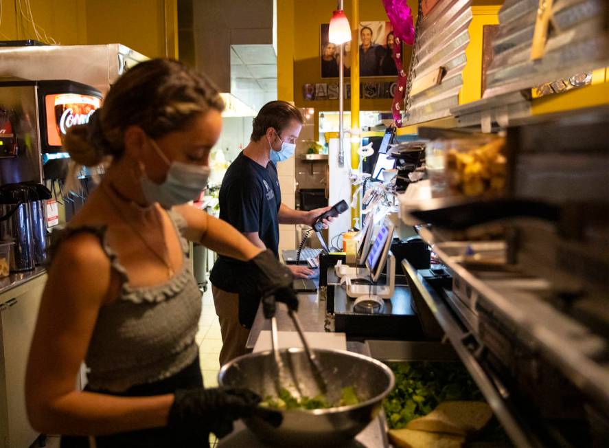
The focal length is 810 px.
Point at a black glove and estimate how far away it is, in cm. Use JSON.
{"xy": [210, 410], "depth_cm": 155.6}
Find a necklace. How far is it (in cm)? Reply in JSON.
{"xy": [139, 233], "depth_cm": 168.5}
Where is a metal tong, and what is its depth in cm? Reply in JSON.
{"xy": [277, 354], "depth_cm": 183.0}
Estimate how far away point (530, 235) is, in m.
1.258
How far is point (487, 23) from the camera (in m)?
2.260
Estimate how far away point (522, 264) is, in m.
1.272
